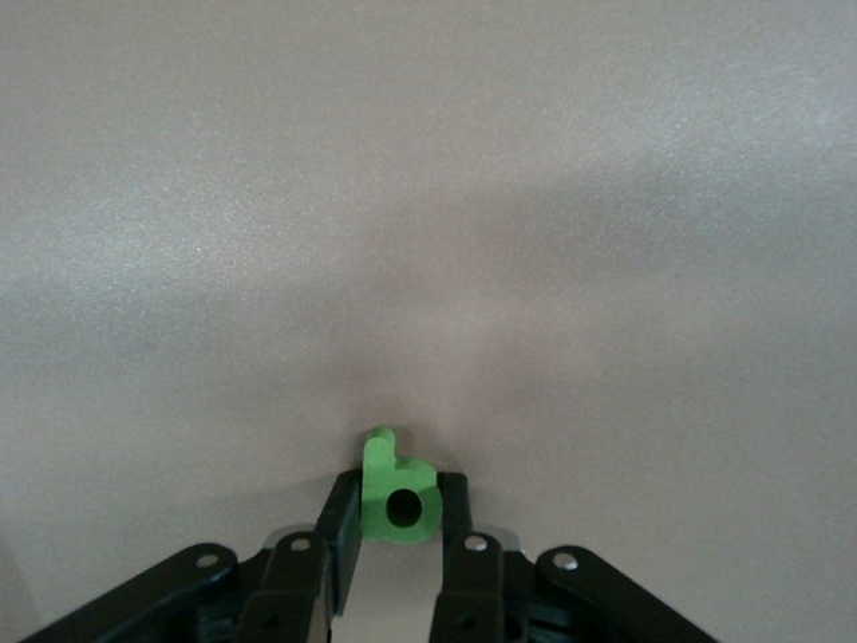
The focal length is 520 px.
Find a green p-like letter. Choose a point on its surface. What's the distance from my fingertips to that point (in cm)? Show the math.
Where the fingertips would meet: at (400, 523), depth: about 16.4 cm
Green p-like letter: at (403, 503), depth: about 15.5 cm
Ahead = object depth - fingertip depth = 15.5 - 16.4 = -0.9 cm
Right of the fingertips: about 0.2 cm
Down from the fingertips: about -1.0 cm
Total distance = sqrt(ahead^2 + right^2 + down^2) = sqrt((-0.9)^2 + 0.2^2 + (-1.0)^2) = 1.4 cm
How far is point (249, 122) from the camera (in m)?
0.141
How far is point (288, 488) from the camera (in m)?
0.158
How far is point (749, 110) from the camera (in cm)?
13.7
